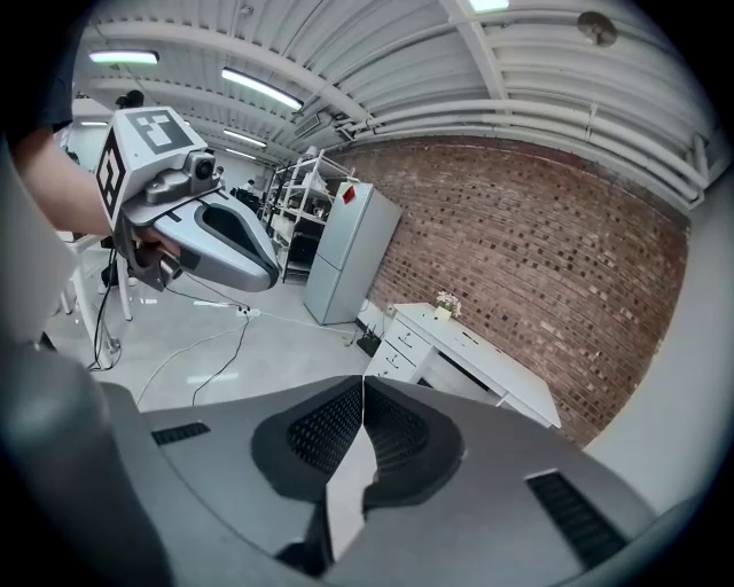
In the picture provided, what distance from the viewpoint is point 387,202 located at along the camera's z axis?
5.449 ft

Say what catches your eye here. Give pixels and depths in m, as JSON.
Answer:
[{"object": "small potted plant", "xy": [444, 306], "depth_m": 1.319}]

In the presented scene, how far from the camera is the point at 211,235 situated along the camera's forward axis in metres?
0.106

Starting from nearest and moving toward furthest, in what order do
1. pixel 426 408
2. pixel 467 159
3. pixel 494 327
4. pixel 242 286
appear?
1. pixel 426 408
2. pixel 242 286
3. pixel 494 327
4. pixel 467 159

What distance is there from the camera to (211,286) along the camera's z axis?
1.665 m

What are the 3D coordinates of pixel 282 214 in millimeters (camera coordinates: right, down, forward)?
(-1574, -1476, 2991)

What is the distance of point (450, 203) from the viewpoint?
1.535 meters

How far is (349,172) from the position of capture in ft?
8.673

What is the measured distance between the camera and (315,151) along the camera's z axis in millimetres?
2589

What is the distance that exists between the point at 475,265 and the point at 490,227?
1.193ft

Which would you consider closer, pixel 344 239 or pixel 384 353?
pixel 384 353

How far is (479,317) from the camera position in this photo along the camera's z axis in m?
1.324

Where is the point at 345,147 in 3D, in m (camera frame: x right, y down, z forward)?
(-0.383, -2.897, 2.878)

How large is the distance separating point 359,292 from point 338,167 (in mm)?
2134

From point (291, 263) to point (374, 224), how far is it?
61.03 inches

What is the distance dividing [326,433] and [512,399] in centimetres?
112.4

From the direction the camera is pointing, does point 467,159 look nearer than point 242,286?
No

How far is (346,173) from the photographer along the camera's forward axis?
2.630m
